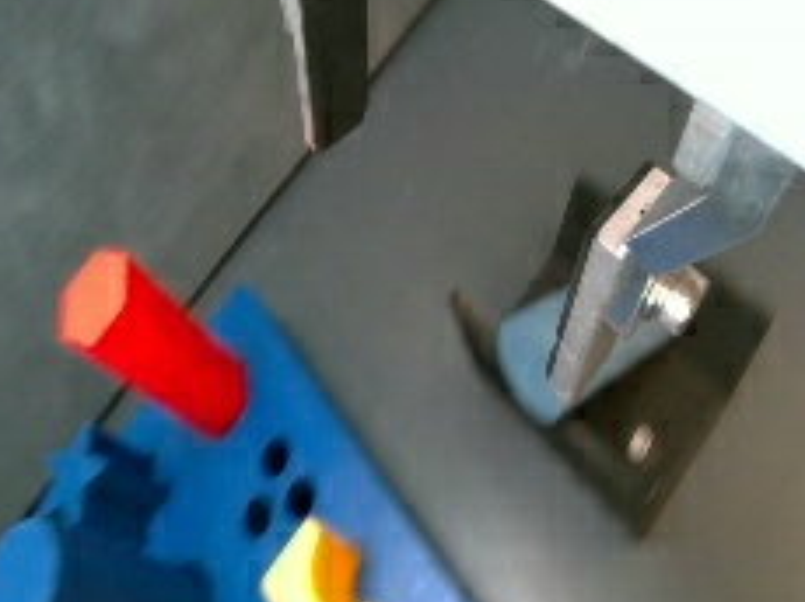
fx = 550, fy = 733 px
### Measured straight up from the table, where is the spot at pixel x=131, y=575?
0.108 metres

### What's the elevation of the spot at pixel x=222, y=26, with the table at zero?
0.080 metres

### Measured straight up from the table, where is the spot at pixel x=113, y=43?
0.111 metres

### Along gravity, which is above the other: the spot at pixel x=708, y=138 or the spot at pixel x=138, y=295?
the spot at pixel x=708, y=138

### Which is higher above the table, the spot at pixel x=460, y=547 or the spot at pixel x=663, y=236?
the spot at pixel x=663, y=236

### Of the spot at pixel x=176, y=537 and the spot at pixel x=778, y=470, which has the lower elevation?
the spot at pixel x=778, y=470

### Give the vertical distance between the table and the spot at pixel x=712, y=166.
0.235 metres

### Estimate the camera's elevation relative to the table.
0.319 metres

